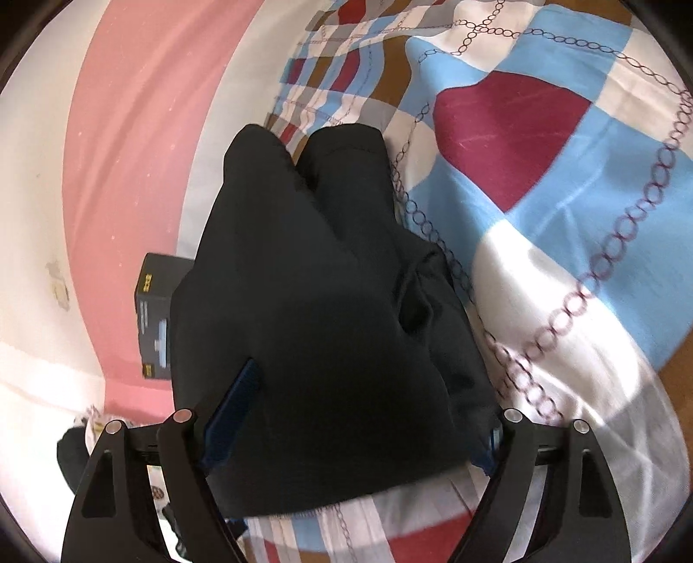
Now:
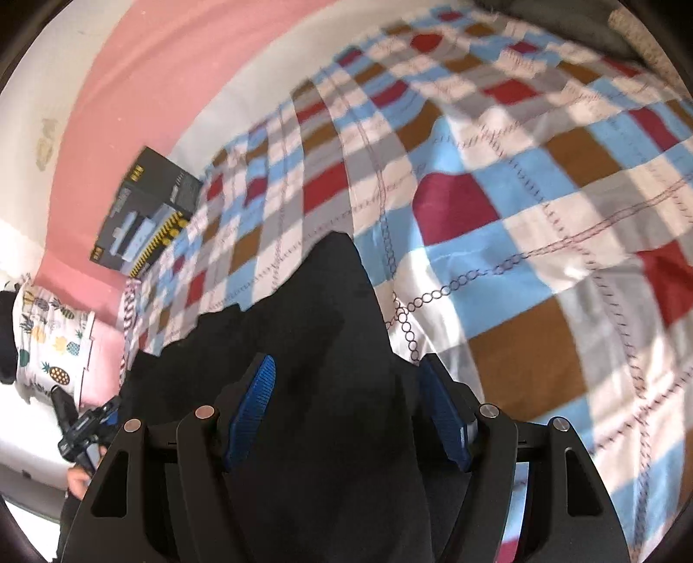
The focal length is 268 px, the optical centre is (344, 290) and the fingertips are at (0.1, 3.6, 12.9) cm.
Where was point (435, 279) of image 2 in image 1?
[559, 269]
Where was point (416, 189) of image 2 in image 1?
[434, 134]
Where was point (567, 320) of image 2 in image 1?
out of view
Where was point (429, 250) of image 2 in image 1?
[519, 217]
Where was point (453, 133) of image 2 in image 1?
[436, 45]
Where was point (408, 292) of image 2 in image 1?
[514, 321]
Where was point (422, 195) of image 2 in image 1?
[449, 133]
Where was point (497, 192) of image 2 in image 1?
[552, 70]
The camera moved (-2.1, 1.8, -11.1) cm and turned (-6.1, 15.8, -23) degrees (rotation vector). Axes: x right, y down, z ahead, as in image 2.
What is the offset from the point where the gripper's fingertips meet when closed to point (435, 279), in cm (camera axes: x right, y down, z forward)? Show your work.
Same point in image 1: (559, 269)
Lens distortion: too large to triangulate
Estimated depth ≈ 19.2 cm
Right of the camera ≈ 6.8 cm
Down from the camera ≈ -0.9 cm
Offset = (right, down, depth) − fingertips = (6.8, -0.9, 19.2) − (0.1, 3.6, 12.9) = (6.7, -4.5, 6.3) cm
If I closed now, would that point be between the fingertips? no
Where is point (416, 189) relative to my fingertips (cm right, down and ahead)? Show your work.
Same point in image 1: (434, 134)
Lens distortion: large, but it has little effect on this depth
Without the rotation = (434, 134) rotated by (6.1, -15.8, 23) degrees = (419, 142)
Parallax in y = 142 − 189 = -47 px
Pixels from centre = 142 − 290 = -148 px
Depth = (focal length × move down − pixels from centre × move ahead) / parallax = (268 × 1.8 − (-148) × (-11.1)) / (-47) = (482.4 − 1642.8) / (-47) = -1160.4 / (-47) = 24.7 cm
Right of the camera ≈ 7.1 cm
Down from the camera ≈ -10.1 cm
Offset = (right, down, depth) − fingertips = (7.1, -10.1, 24.7) − (0.1, 3.6, 12.9) = (7.0, -13.7, 11.8) cm
If I closed now, would that point be between the fingertips? no
